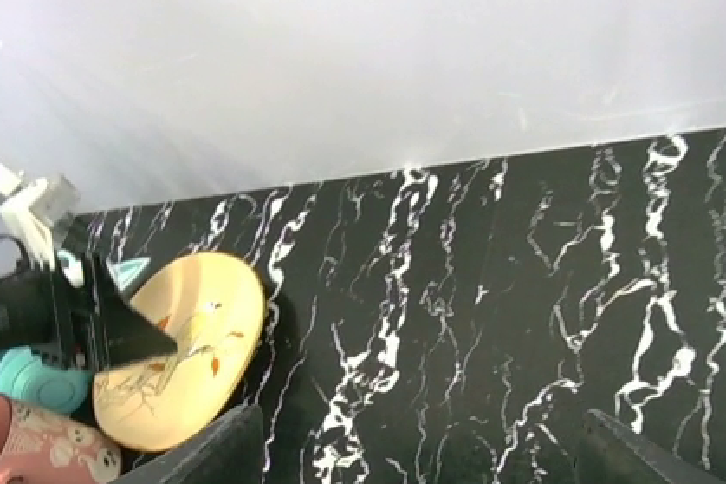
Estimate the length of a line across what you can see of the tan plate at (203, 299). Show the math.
Real size ≈ 19.3 cm
Edges: (136, 448), (225, 254)
Size in the image = √((225 − 136)² + (448 − 254)²) = 213 px
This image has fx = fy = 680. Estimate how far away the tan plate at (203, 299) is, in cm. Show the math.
Distance from the camera = focal length × real size ÷ size in the image = 680 × 19.3 ÷ 213 = 61.6 cm
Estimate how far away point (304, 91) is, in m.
0.554
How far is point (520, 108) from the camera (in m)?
0.521
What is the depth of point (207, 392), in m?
0.596
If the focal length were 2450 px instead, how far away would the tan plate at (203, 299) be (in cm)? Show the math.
Distance from the camera = focal length × real size ÷ size in the image = 2450 × 19.3 ÷ 213 = 222.0 cm
